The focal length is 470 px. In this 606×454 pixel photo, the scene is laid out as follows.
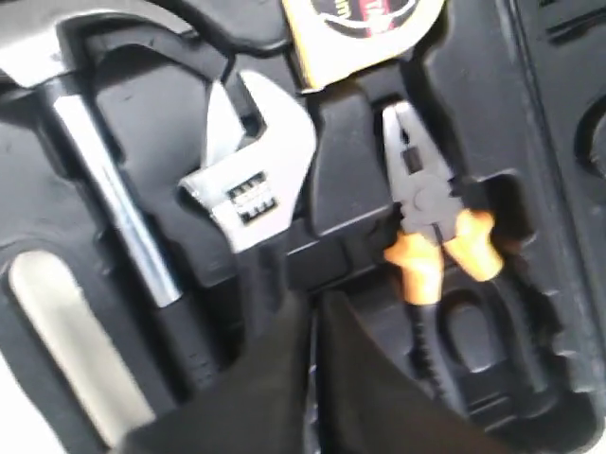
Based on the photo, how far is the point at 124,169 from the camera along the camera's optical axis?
16.3 cm

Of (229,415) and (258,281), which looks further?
(258,281)

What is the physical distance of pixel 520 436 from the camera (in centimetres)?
22.1

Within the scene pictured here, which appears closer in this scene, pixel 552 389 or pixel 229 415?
pixel 229 415

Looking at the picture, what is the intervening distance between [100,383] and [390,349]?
0.113 meters

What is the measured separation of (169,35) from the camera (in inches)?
6.26

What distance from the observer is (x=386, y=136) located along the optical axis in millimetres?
177

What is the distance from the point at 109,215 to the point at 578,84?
6.93 inches

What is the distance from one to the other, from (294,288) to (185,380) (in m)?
0.056

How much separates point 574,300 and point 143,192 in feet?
0.583

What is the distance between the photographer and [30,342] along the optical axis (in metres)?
0.171

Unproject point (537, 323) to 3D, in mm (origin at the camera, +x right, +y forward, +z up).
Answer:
(101, 201, -49)

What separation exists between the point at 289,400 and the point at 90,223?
0.401 feet

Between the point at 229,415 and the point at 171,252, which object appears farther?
the point at 171,252

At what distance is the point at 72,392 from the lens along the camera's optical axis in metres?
0.178

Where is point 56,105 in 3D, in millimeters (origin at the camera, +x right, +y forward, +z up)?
(-81, 155, 34)

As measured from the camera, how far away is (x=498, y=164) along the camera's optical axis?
0.572 ft

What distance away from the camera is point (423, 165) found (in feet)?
0.594

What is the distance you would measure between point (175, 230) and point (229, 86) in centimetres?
5.5

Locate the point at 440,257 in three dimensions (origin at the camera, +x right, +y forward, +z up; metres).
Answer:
(0.057, 0.193, -0.020)

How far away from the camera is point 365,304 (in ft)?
0.609
